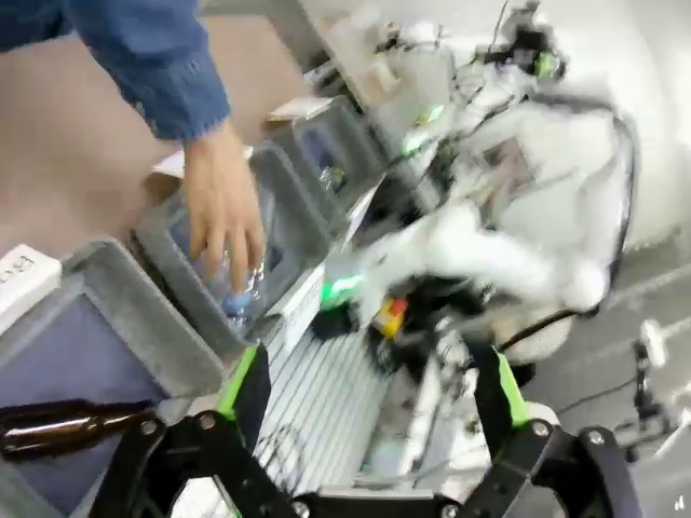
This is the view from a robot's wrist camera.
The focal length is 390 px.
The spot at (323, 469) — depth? 80.6 centimetres
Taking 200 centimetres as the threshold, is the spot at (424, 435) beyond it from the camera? No
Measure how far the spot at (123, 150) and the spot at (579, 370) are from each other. 313.1 centimetres
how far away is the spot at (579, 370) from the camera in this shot 258.0 centimetres
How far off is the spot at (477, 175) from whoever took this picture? 260.2 centimetres
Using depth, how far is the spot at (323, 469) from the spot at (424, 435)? 31.8 centimetres
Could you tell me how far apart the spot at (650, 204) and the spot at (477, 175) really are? 178.7 centimetres
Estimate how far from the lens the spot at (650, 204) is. 271.6 centimetres
